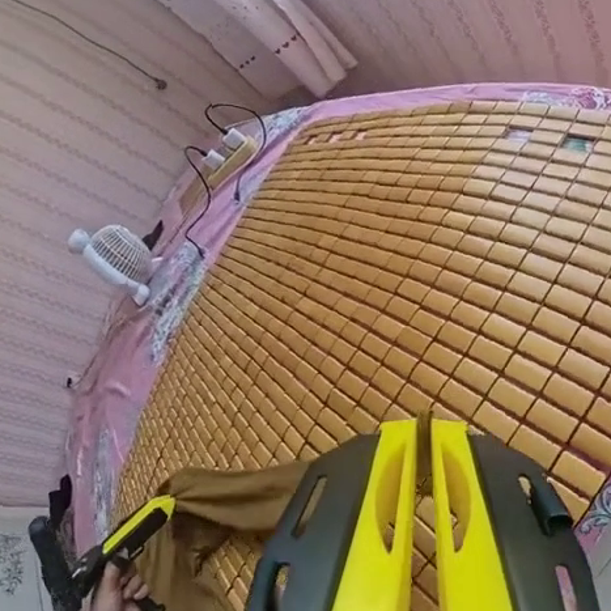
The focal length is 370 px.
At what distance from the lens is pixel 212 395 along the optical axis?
54.0 centimetres

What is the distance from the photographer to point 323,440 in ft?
1.109

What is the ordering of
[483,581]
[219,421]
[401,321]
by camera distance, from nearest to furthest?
[483,581] → [401,321] → [219,421]

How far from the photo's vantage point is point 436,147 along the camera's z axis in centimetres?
42.5

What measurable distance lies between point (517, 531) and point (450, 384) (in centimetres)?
22.1

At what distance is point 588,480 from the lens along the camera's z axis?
15.8 centimetres

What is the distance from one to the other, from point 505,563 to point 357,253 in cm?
39.4

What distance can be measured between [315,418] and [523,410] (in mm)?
206

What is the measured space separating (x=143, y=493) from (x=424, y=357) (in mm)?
608

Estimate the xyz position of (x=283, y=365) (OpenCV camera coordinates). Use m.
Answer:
(-0.027, 0.069, 0.438)

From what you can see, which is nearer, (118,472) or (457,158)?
(457,158)

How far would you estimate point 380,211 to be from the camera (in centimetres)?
43.6

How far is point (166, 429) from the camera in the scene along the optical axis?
0.624 m

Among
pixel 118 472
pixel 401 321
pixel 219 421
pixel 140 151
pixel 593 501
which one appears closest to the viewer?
pixel 593 501

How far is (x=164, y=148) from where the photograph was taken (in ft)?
4.929

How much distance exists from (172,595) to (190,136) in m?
1.592

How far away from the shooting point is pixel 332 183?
0.548 metres

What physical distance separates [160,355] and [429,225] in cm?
62.4

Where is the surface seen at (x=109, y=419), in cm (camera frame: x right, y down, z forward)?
(-51.7, 24.6, 88.2)

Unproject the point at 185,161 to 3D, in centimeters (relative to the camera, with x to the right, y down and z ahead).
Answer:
(-51.8, -60.9, 153.8)

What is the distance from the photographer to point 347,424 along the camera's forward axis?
32.6 centimetres

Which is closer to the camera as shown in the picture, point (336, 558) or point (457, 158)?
point (336, 558)

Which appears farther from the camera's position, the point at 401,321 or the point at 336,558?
the point at 401,321
